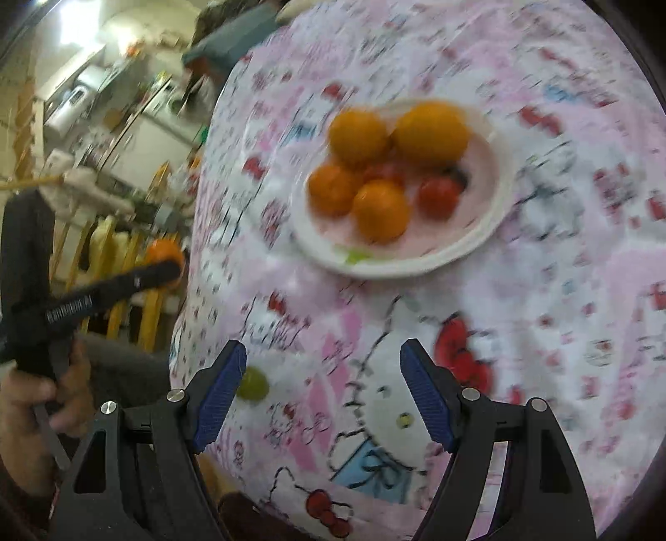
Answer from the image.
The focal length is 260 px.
### Is the spot at pixel (297, 186) further away from the camera than the spot at pixel (372, 170)? (yes/no)
Yes

### Give the depth of the green grape near (253, 385) relative to the camera.
~7.4 inches

### What's the depth of the spot at pixel (213, 380) in this frame?
~3.2 inches

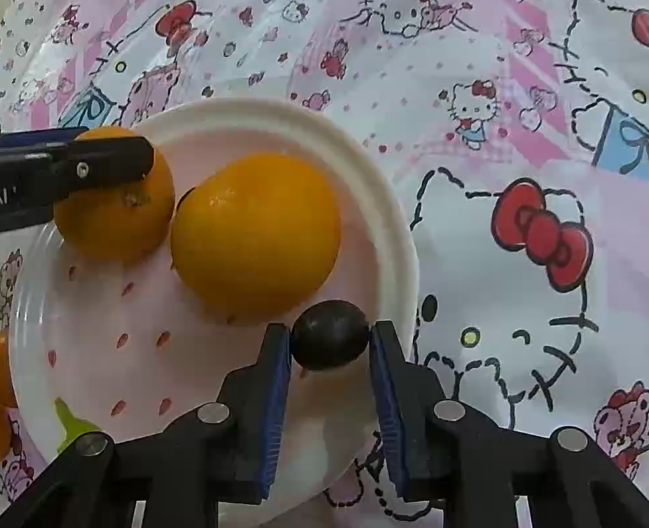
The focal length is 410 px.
### Is the small dark round berry-like fruit near (330, 336) further away from the camera than the spot at pixel (418, 59)? (yes/no)
No

### Give the depth of the spot at pixel (259, 74) relative to the camera.
~8.0 inches

### What's the depth of the pink cartoon-print cloth near (610, 88) in this frame?
~5.9 inches

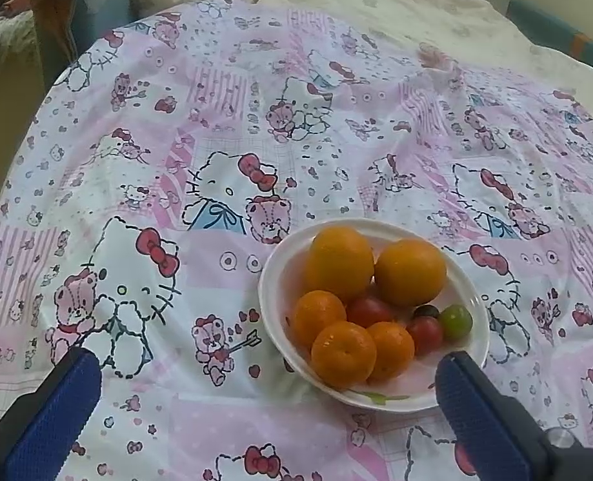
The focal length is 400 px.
### Is the spot at pixel (198, 211) further away from the camera than the spot at pixel (363, 255)? (yes/no)
Yes

### Give the depth of the spot at pixel (137, 112) relative to the camera.
~17.1 inches

### What's the depth of the spot at pixel (65, 174) in this frame?
~14.3 inches

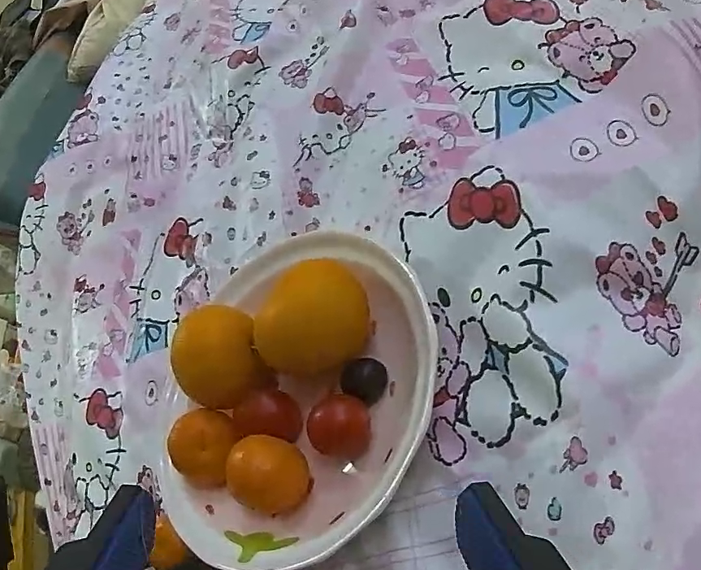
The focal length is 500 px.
### Is the spot at pixel (37, 260) further away from the camera than the spot at pixel (200, 356)? (yes/no)
Yes

### Give the depth of the white bowl near (407, 341) relative to the camera.
~9.5 inches

### What's the depth of the spot at pixel (85, 61) in this frame?
~28.5 inches

